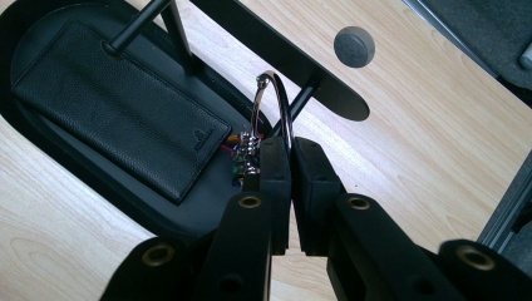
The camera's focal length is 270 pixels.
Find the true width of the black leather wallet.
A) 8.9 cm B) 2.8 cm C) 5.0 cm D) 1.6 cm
A)

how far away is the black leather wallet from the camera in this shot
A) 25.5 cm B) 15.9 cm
A)

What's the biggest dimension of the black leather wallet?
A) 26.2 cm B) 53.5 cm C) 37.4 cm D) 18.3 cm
D)

